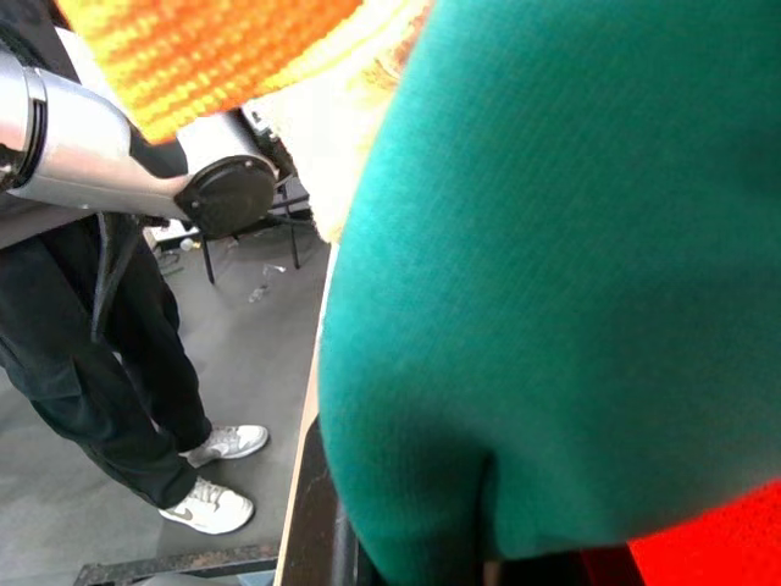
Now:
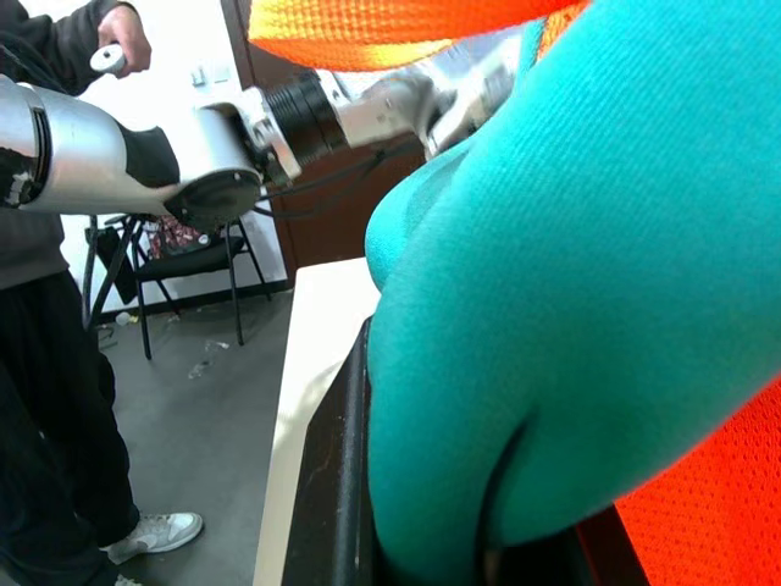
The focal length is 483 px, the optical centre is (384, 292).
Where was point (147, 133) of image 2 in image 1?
moved
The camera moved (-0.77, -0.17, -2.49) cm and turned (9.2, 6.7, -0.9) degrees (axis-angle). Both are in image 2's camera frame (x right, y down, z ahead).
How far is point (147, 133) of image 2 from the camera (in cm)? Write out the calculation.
In image 1: it moved, so can't triangulate
Depth ≈ 30.3 cm
